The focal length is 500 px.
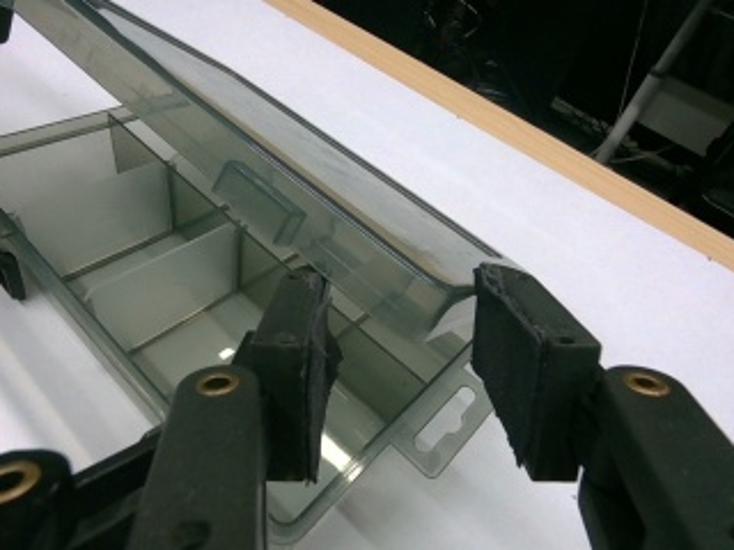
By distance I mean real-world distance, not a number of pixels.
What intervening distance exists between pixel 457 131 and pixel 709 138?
1350mm

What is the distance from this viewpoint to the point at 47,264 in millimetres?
165

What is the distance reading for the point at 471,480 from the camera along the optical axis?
0.191 meters

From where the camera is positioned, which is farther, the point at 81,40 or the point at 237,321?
the point at 237,321

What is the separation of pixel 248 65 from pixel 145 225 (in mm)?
205

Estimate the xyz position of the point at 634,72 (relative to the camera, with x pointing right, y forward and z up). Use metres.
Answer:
(0.852, 1.588, 0.648)

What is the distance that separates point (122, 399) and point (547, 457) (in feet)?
0.521

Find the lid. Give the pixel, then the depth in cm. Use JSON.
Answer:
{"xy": [221, 127], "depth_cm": 9.7}

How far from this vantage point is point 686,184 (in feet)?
3.267

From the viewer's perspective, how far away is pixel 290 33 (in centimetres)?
43.4

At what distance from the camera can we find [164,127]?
0.354ft

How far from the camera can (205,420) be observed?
0.196 feet

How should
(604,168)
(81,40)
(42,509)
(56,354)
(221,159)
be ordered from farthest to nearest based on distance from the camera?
(604,168)
(56,354)
(81,40)
(221,159)
(42,509)

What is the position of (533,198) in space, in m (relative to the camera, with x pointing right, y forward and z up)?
(0.110, 0.332, 0.051)

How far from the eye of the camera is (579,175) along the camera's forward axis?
0.414 meters

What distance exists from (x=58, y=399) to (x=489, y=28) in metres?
1.781

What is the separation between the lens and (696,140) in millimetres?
1398

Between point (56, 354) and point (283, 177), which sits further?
point (56, 354)
